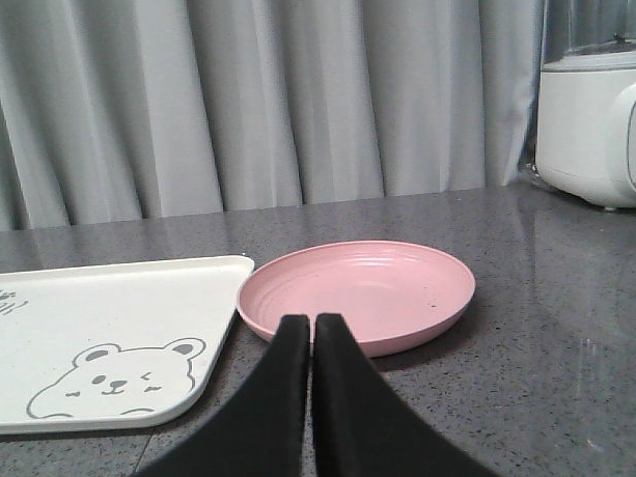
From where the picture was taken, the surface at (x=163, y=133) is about thirty-one inches away.
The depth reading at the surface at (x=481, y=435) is twelve inches.
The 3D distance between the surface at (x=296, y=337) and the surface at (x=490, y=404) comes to ten inches.
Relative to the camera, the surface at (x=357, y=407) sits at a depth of three inches.
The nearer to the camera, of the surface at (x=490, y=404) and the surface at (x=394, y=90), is the surface at (x=490, y=404).
